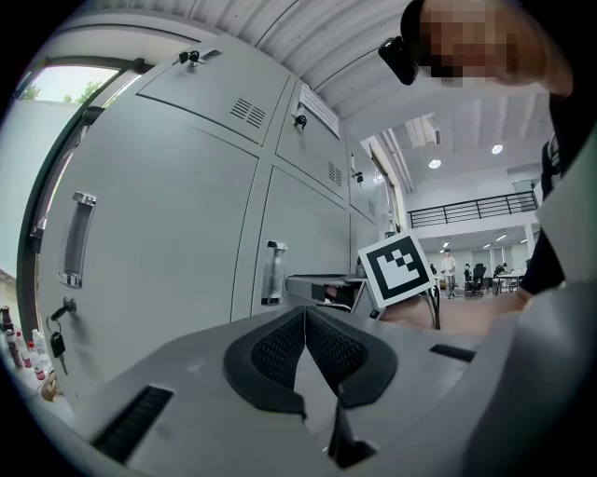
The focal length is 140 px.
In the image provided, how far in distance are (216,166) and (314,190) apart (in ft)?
0.714

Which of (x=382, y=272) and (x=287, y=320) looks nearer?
(x=287, y=320)

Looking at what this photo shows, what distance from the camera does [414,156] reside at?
12.707ft

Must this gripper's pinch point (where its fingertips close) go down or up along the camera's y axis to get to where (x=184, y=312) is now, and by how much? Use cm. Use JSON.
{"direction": "down", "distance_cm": 3.9}

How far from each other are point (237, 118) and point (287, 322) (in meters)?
0.323

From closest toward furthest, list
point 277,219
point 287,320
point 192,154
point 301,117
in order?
point 287,320 → point 192,154 → point 277,219 → point 301,117

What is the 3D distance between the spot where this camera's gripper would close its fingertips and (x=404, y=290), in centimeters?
9.3

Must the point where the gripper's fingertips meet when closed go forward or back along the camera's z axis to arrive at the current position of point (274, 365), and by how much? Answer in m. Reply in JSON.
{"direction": "back", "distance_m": 0.044}

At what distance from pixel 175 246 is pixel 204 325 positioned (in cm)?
10.9

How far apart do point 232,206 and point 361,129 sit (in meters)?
1.748

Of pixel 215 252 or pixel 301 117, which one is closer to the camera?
pixel 215 252

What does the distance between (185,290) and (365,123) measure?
6.117 feet

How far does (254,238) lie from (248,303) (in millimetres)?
99

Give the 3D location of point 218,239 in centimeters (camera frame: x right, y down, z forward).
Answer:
(-11.1, 0.2, 17.7)

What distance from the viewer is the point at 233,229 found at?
19.3cm

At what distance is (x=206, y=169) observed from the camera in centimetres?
16.9

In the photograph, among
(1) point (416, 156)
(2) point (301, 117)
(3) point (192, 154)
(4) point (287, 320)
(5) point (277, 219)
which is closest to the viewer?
(4) point (287, 320)

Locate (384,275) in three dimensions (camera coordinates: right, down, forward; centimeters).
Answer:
(8.4, 3.7, 12.6)

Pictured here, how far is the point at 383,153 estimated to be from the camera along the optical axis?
3.679 meters

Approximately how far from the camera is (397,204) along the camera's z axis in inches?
193.97

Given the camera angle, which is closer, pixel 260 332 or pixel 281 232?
pixel 260 332

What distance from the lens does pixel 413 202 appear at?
498.6cm

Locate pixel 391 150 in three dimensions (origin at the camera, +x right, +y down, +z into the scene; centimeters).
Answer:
(304.6, -294.9, 379.1)

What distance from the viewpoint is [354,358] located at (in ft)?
0.190

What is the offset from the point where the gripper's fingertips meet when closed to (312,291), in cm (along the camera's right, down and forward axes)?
(0.7, 1.5, 6.5)

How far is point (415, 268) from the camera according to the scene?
114 millimetres

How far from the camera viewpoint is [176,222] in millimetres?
141
